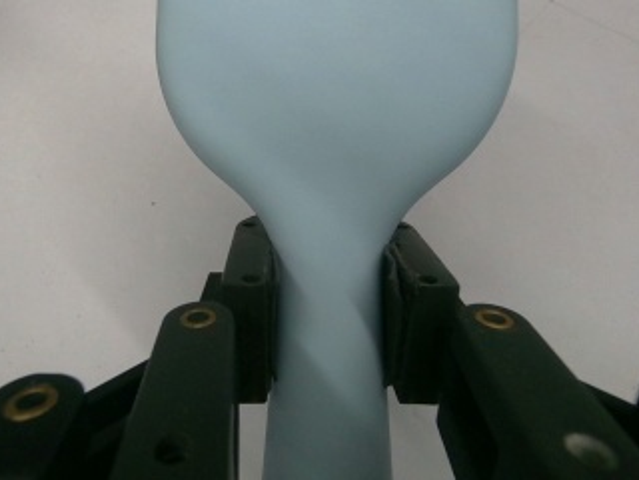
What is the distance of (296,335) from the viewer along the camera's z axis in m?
0.083

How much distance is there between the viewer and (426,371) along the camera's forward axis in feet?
0.256

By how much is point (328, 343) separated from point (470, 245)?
109mm

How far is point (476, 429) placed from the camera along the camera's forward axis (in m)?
0.063

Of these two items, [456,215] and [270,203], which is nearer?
[270,203]

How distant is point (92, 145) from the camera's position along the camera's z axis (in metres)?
0.187

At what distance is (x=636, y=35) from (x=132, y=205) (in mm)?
250

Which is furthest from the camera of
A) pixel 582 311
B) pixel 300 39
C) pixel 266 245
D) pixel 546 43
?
pixel 546 43

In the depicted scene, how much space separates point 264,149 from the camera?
2.79 inches

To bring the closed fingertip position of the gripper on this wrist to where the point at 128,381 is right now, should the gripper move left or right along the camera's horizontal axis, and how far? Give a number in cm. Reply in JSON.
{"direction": "left", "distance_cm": 3.0}

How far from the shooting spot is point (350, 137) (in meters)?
0.070

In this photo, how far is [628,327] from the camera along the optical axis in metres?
0.163

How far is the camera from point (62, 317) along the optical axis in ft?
0.512

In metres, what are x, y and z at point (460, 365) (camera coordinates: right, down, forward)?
(0.022, 0.019, 0.069)

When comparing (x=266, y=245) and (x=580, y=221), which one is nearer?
(x=266, y=245)

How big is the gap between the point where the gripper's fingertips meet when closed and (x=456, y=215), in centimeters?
8.7

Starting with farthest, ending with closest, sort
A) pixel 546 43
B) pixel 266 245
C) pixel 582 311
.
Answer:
pixel 546 43 > pixel 582 311 > pixel 266 245

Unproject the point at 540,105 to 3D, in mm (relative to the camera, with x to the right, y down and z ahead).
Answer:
(99, -61, 203)

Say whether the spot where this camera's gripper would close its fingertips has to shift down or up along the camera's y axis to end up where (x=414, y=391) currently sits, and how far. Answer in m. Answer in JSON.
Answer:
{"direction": "down", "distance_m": 0.021}

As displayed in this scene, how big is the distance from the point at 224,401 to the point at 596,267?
16.6cm

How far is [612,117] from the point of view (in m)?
0.201

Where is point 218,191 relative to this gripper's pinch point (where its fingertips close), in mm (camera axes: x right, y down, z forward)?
(-43, -27, 67)

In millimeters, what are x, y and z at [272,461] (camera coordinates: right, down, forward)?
(-10, 46, 89)

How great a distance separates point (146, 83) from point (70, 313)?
113mm

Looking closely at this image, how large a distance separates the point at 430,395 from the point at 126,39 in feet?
0.725

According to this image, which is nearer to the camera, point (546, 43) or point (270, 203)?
point (270, 203)

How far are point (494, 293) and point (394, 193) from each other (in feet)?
0.350
